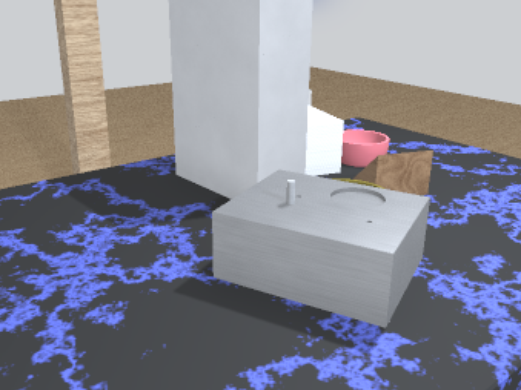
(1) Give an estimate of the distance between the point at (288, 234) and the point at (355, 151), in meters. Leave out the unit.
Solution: 0.360
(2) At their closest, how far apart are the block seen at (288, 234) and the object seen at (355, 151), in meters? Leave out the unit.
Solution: 0.225
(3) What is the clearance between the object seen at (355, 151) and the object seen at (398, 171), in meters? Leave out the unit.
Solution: 0.047
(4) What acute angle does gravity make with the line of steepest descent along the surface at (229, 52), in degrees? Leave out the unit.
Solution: 0
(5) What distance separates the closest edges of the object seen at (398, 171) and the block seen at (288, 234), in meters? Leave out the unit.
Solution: 0.119
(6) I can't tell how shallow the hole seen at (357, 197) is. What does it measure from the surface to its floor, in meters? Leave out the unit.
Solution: 0.004
